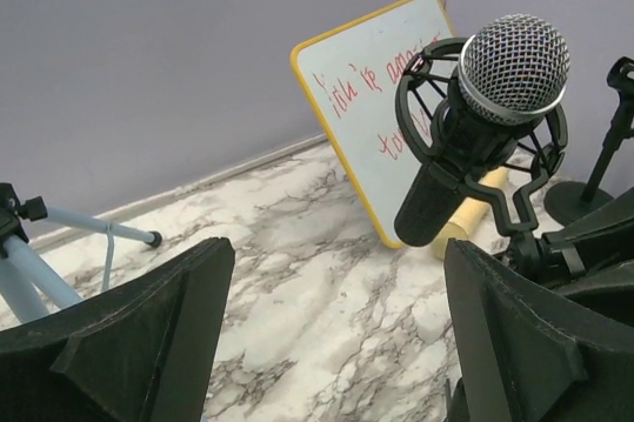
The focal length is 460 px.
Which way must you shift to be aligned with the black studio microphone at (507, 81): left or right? right
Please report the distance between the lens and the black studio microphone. 8.3 inches
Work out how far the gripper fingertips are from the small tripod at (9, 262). 10.6 inches
